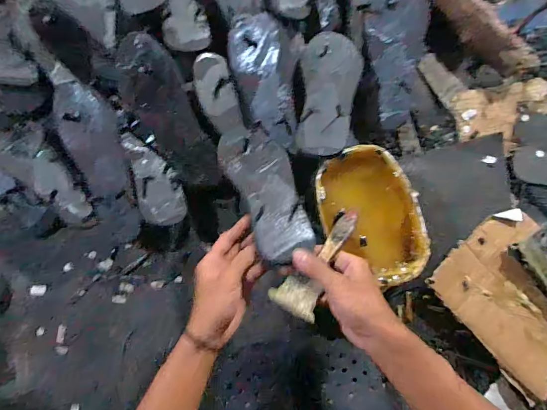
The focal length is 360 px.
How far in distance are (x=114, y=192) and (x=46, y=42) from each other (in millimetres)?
255

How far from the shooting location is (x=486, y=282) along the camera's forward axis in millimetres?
548

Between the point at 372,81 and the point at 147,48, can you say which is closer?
the point at 147,48

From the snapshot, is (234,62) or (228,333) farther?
(234,62)

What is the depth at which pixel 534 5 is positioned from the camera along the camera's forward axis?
0.624m

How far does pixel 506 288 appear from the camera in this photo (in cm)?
54.6

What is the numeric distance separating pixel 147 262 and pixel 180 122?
0.232 meters

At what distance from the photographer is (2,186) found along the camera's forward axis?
590 mm

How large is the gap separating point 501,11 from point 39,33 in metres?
0.764

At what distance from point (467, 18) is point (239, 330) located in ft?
2.028

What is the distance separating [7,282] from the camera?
0.601 metres

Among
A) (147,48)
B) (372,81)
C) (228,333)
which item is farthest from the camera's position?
(372,81)

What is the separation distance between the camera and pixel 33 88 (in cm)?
54.6

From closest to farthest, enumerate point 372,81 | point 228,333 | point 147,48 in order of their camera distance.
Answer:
point 228,333, point 147,48, point 372,81

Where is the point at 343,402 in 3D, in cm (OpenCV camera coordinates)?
(10.1, 28.2, 51.5)

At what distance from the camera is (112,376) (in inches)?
22.44

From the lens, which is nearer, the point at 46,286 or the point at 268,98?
the point at 268,98

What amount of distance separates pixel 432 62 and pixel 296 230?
404 mm

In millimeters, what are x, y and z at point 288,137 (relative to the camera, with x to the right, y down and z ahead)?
(22, -99, 531)

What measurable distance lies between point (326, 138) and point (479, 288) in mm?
326

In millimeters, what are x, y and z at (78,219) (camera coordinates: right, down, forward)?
(-304, 23, 563)

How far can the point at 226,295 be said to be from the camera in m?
0.394

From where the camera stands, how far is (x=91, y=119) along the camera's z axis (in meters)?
0.542
